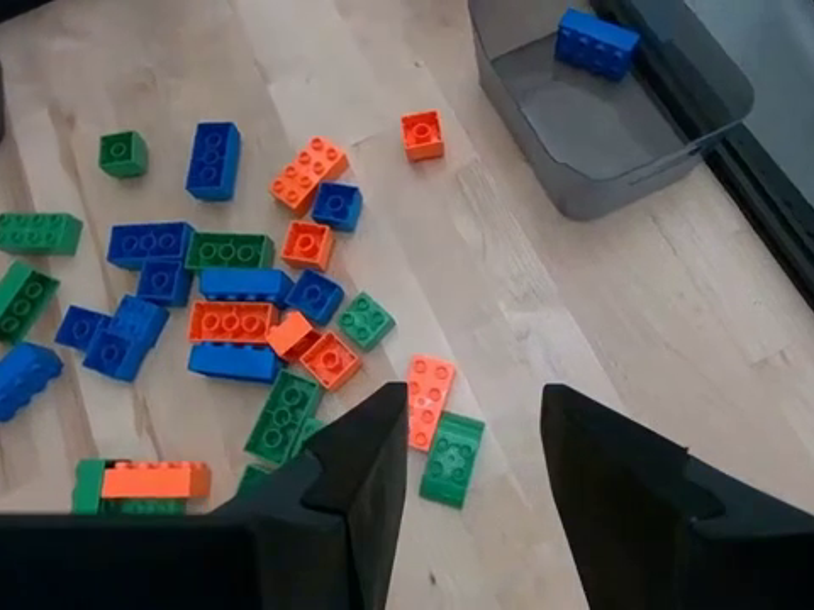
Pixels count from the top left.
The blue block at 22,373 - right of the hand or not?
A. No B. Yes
A.

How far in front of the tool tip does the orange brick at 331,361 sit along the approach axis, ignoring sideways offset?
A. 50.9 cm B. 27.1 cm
B.

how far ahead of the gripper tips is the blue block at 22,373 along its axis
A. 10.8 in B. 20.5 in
A.

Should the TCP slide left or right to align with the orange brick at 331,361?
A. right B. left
B.

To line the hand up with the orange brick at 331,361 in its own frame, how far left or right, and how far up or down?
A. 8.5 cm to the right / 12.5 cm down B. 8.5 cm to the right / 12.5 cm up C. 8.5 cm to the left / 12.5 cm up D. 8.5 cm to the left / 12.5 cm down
D.

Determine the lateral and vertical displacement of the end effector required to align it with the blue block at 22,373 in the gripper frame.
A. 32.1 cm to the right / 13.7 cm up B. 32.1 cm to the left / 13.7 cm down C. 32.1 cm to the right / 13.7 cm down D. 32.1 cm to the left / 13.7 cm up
B.

